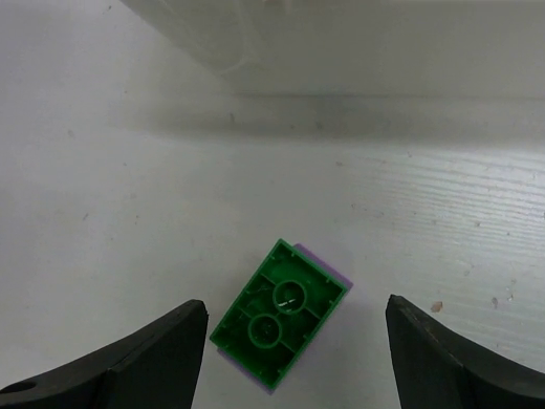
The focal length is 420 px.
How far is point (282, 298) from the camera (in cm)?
15.6
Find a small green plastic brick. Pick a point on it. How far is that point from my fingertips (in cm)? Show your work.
Where the fingertips would meet: pixel (295, 307), depth ≈ 14.9 cm
Small green plastic brick: pixel (290, 295), depth ≈ 15.7 cm
Ahead = object depth − fingertip depth = 15.7 − 14.9 = 0.8 cm
Right of the fingertips ≈ -0.2 cm
Down from the fingertips ≈ -0.4 cm
Distance = √(ahead² + right² + down²) = √(0.8² + (-0.2)² + (-0.4)²) = 0.9 cm
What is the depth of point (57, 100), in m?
0.218
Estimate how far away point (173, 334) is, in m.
0.114
